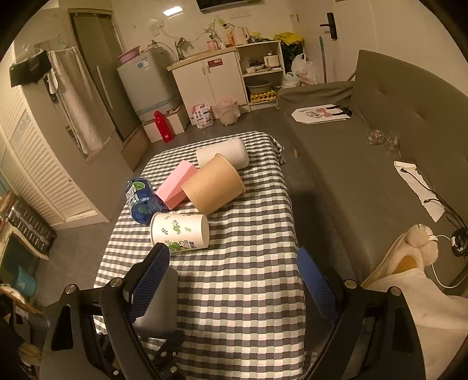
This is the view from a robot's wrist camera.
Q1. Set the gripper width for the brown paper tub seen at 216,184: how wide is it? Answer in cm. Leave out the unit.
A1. 8.8

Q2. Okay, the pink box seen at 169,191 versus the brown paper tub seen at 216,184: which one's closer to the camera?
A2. brown paper tub

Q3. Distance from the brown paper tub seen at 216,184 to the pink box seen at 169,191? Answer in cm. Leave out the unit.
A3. 11.2

